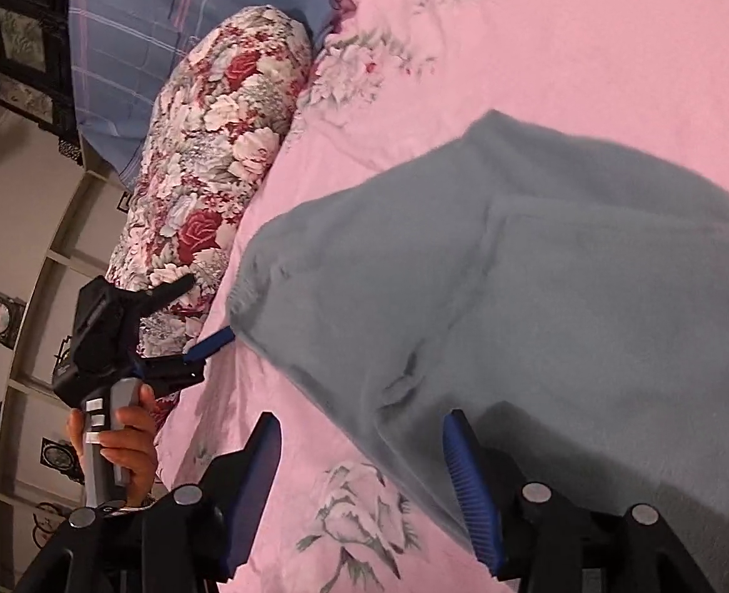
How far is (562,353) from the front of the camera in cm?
12.4

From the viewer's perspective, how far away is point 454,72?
263mm

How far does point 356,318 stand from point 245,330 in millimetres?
159

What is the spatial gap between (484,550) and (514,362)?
0.271 ft

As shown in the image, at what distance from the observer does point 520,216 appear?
0.520 feet

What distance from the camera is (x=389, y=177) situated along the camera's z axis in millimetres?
250

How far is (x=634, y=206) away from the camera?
0.379ft

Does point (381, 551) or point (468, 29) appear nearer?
point (381, 551)

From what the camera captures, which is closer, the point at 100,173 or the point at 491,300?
the point at 491,300

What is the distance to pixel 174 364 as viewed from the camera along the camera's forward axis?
0.343 meters

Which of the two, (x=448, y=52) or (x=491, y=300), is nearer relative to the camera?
(x=491, y=300)

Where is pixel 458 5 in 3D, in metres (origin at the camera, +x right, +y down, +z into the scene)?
(0.087, -0.278, 0.279)

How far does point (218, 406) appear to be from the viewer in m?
0.349

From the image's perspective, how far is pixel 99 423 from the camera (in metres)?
0.255

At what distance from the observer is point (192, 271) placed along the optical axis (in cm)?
49.2

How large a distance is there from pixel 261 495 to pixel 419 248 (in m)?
0.149

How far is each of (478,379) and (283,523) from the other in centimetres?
14.5

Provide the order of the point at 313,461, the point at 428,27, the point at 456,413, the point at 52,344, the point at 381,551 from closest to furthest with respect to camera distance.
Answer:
the point at 456,413 < the point at 381,551 < the point at 313,461 < the point at 428,27 < the point at 52,344

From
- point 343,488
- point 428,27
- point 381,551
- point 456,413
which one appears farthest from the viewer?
point 428,27

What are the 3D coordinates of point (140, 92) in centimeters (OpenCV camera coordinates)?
(-69.7, -65.4, 93.2)

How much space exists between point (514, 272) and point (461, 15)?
0.275 meters

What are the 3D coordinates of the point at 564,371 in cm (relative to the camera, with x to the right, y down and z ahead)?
(7.0, 2.5, 12.0)
